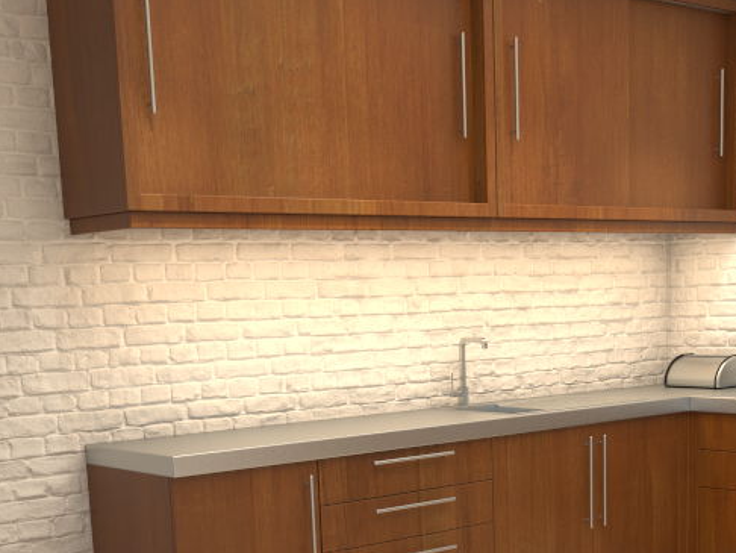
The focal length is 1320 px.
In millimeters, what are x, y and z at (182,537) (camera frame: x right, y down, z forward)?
(-623, 860, 4369)

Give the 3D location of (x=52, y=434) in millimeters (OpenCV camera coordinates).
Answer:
(-1125, 559, 4747)

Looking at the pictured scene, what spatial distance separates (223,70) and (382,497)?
160 cm

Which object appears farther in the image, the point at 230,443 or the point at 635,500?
the point at 635,500

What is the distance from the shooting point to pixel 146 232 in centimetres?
503

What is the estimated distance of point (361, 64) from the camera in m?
5.20

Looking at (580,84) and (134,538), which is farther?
(580,84)

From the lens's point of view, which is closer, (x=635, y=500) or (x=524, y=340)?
(x=635, y=500)

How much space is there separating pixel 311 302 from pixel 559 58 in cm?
148

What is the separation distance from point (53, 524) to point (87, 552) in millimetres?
169

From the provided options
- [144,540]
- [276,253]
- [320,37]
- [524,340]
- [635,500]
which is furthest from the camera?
[524,340]

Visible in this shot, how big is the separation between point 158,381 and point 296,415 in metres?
0.65

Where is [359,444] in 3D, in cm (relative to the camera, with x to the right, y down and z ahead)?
(-3, 61, 482)

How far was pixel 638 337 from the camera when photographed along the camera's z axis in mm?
6761

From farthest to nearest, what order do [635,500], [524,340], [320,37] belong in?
1. [524,340]
2. [635,500]
3. [320,37]

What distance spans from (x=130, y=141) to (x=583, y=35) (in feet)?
7.46

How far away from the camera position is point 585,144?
19.4 feet

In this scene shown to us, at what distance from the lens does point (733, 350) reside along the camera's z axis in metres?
6.59

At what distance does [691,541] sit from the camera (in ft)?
19.8

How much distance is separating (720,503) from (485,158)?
1912 millimetres

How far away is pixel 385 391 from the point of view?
18.7 feet

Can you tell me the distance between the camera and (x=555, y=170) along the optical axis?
5.78 metres

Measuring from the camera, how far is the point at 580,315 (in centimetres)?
649
